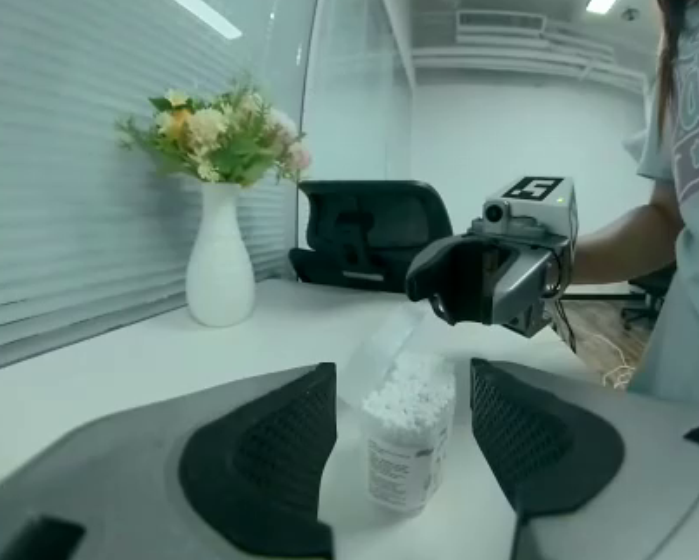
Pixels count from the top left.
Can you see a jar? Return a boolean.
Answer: true
